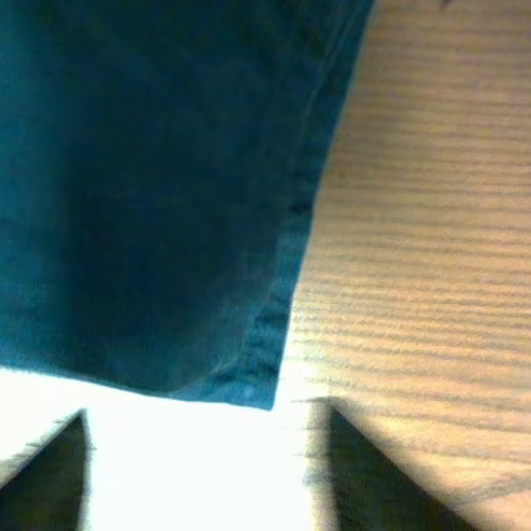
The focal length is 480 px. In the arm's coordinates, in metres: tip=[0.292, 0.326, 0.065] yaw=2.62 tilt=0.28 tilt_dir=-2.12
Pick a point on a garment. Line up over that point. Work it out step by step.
Garment: pixel (28, 164)
Where the gripper would land: (202, 341)
Error right in the image: about -0.054 m
Error up in the image: about 0.056 m
Image right, in the arm's axes = (cos(yaw), sin(yaw)) = (cos(2.62), sin(2.62)) = (-0.867, 0.498)
Image up, in the arm's axes = (-sin(yaw), cos(yaw)) = (-0.498, -0.867)
Move = error right * image right + error up * image up = -0.054 * (-0.867, 0.498) + 0.056 * (-0.498, -0.867) = (0.019, -0.075) m
Target = tip + move = (0.292, 0.326) + (0.019, -0.075) = (0.311, 0.251) m
Distance to move = sqrt(0.019^2 + (-0.075)^2) = 0.077 m
Lined up already (within 0.02 m)? 0.077 >= 0.02, so no
